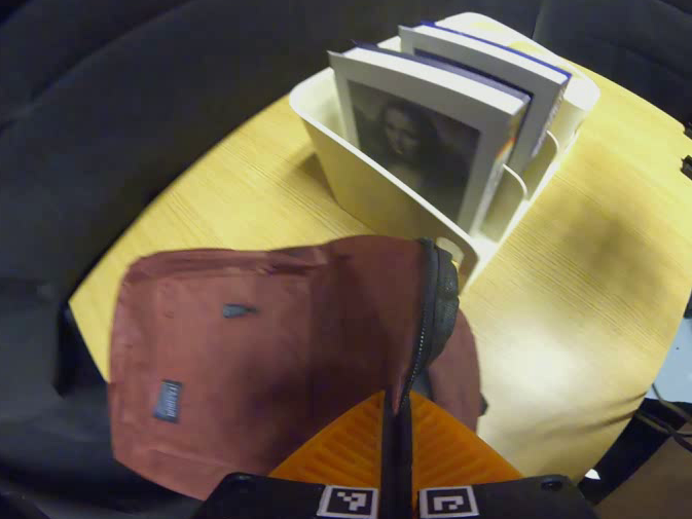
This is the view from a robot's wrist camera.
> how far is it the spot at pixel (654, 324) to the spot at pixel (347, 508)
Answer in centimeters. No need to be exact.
49 centimeters
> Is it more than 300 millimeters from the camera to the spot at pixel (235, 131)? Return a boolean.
true
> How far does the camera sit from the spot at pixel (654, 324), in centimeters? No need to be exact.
30 centimeters
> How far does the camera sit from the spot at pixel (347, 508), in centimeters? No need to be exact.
6 centimeters
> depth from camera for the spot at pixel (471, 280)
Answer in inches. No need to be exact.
14 inches
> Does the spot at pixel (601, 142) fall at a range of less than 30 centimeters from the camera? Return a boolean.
false
